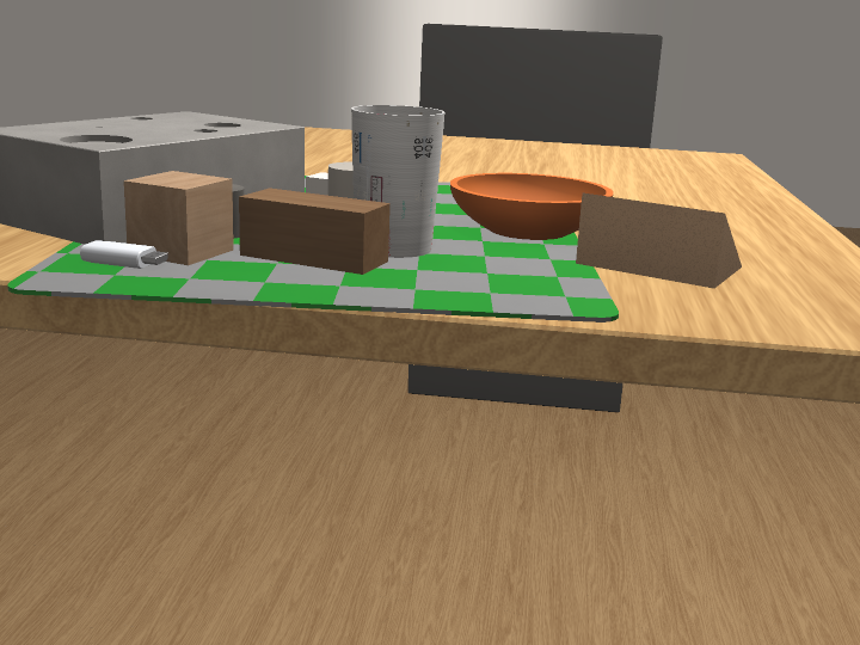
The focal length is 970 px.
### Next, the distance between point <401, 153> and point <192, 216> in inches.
about 5.0 inches

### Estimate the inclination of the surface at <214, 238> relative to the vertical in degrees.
about 0°

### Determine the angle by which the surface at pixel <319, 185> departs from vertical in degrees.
about 1°

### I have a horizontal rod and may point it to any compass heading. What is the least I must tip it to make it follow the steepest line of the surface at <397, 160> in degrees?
about 87°

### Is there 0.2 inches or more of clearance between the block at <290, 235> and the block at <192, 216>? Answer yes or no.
yes

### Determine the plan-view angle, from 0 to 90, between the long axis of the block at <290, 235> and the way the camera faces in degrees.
about 68°

